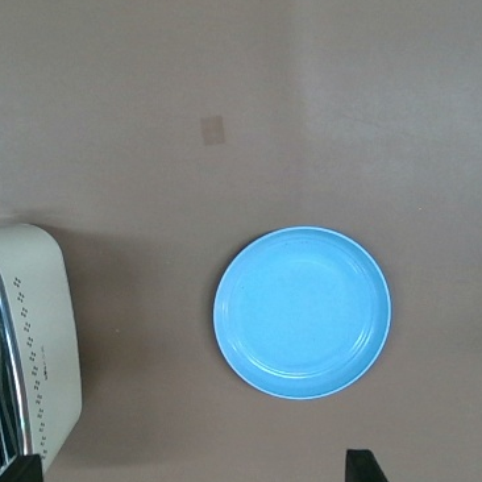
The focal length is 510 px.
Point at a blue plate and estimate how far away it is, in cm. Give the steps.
Pixel: (303, 296)
Endpoints: (214, 312), (390, 312)
Apparent size = 390 − 214 = 176 px
Physical size ≈ 19.9 cm
Depth = focal length × physical size / apparent size = 510 × 19.9 / 176 = 57.7 cm
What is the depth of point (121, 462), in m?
0.62
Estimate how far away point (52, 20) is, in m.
0.53
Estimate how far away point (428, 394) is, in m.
0.61
